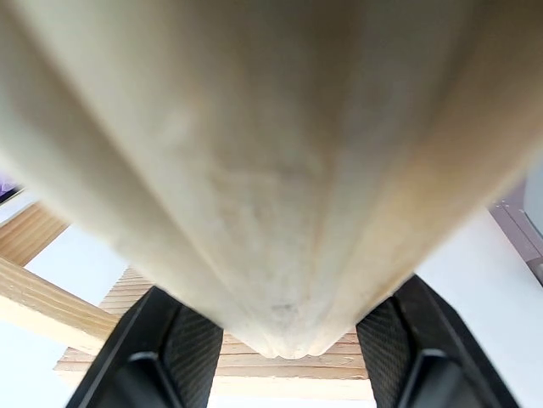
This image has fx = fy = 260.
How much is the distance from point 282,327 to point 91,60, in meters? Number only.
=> 0.067
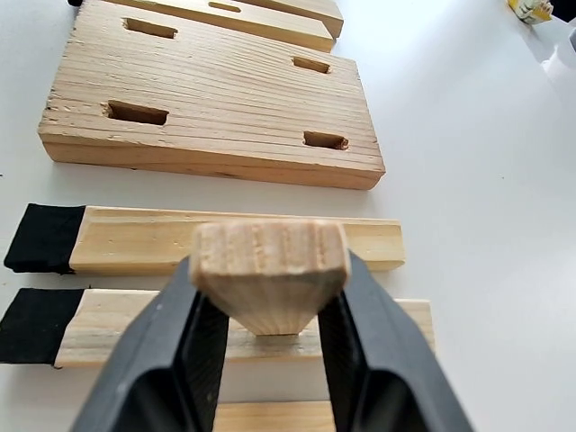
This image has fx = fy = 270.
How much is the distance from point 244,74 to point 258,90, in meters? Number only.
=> 0.018
